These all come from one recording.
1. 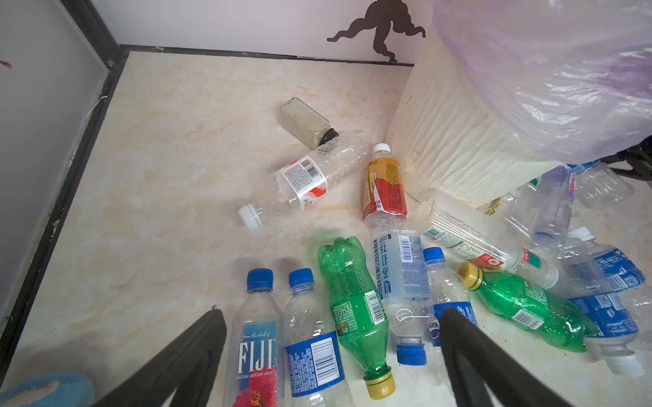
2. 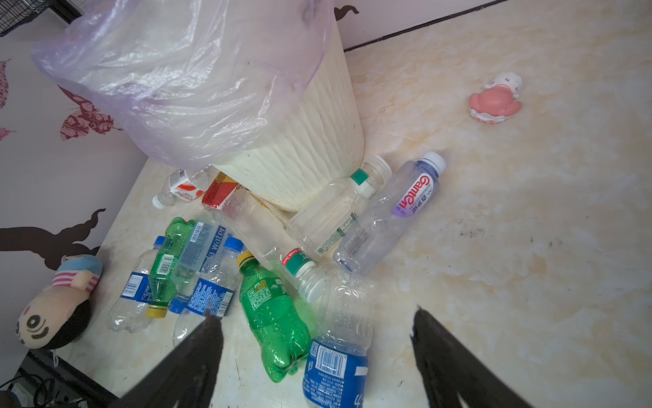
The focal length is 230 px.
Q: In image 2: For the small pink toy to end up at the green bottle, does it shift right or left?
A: left
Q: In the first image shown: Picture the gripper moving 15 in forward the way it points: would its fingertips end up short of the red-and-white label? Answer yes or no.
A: no
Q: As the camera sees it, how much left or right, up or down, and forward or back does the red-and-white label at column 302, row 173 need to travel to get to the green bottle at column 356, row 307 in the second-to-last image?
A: right by 2.6 in, then down by 5.6 in, then back by 2.4 in
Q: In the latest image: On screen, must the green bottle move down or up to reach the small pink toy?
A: up
